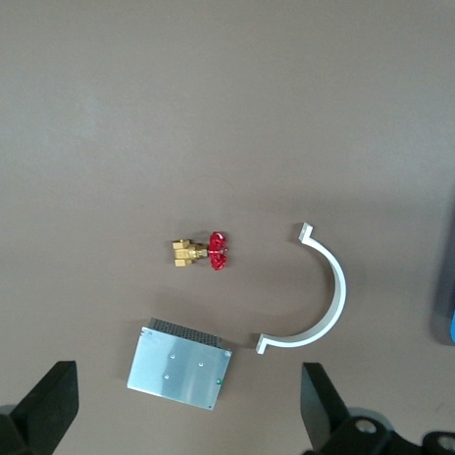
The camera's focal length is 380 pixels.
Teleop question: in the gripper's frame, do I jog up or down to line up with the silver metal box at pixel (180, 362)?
Down.

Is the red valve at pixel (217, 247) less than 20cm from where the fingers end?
No.

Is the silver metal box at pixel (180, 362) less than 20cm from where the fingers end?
No.

